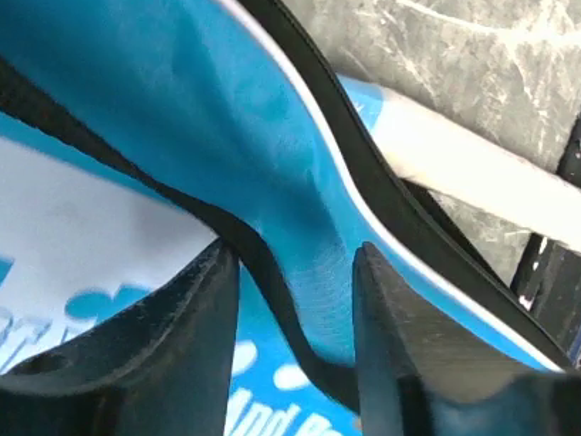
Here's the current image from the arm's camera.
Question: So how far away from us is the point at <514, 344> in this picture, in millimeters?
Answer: 232

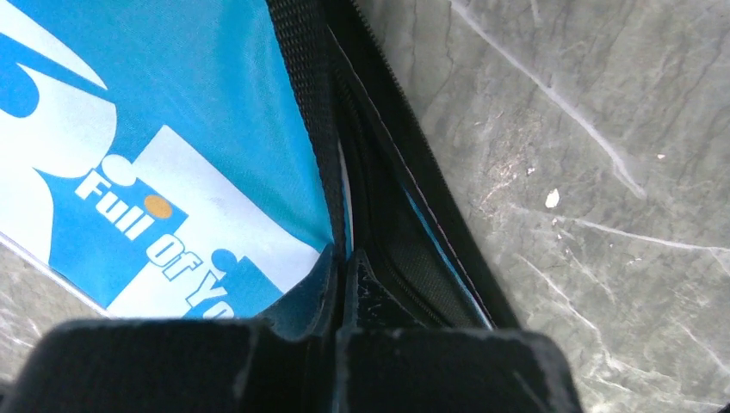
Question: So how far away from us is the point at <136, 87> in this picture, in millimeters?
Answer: 134

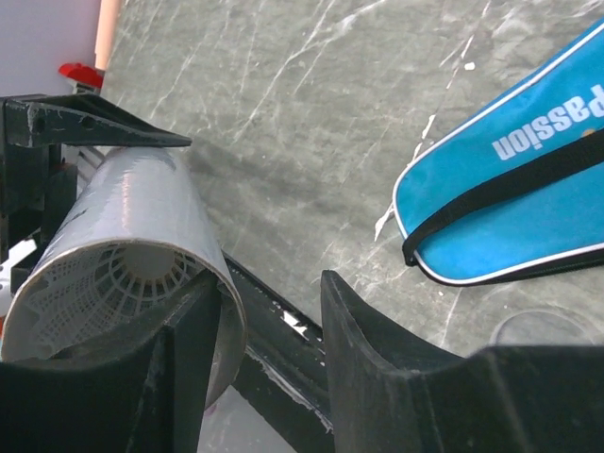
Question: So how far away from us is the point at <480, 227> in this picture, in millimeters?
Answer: 295

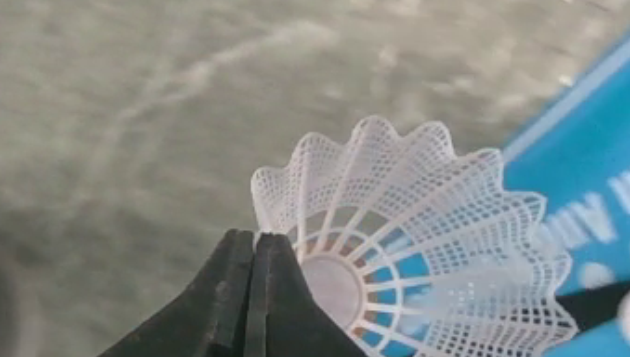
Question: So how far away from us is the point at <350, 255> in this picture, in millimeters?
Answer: 178

